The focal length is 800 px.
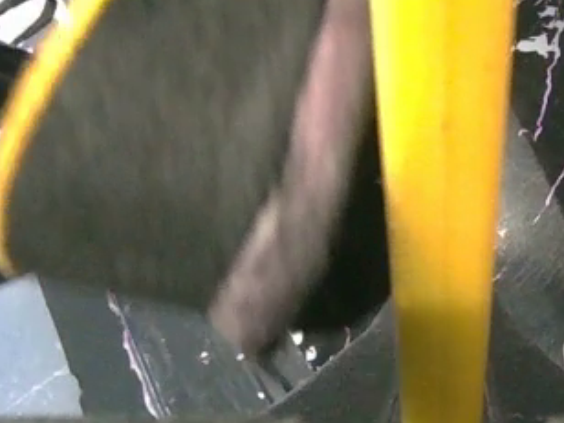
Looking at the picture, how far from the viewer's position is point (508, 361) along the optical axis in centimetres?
9.3

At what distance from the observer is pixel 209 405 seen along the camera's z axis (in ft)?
1.46

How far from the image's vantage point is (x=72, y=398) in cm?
53.6

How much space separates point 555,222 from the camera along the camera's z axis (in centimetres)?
32.1

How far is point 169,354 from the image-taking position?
1.580 feet

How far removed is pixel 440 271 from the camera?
5.3 cm

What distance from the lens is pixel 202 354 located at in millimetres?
462

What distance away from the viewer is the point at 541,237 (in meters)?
0.32

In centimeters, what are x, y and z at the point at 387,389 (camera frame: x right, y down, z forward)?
(1.2, 2.0, 8.8)

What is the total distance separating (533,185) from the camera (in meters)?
0.33

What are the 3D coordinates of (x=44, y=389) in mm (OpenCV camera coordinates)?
(-148, 114, 561)
